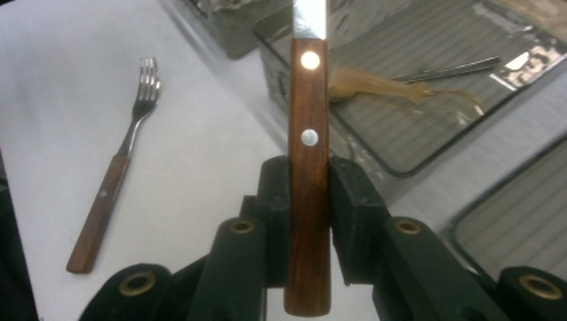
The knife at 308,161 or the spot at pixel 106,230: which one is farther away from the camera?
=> spot at pixel 106,230
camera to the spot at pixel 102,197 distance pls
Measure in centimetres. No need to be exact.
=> 24
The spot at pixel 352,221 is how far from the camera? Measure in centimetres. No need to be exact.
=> 7
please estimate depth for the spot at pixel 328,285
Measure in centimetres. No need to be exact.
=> 9
